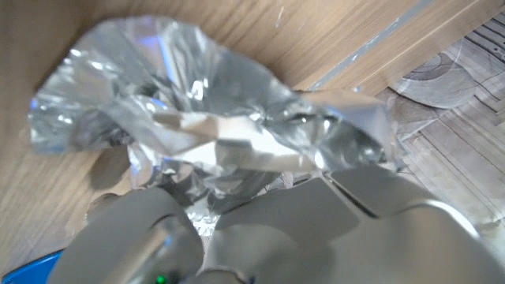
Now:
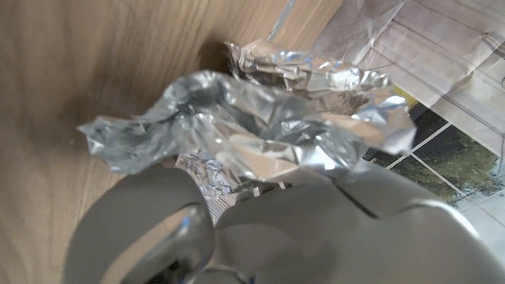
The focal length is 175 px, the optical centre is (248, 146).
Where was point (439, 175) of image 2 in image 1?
out of view
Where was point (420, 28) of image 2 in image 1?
[446, 151]
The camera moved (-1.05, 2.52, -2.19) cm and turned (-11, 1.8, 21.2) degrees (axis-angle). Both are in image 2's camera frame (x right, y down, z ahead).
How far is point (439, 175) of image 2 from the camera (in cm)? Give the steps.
Same point in image 1: out of view, so can't triangulate
Depth by eye ≈ 34.3 cm
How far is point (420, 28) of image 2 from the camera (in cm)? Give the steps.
Same point in image 1: (446, 151)
Lens distortion: small, but non-square pixels can throw off triangulation
Depth by eye ≈ 31.7 cm
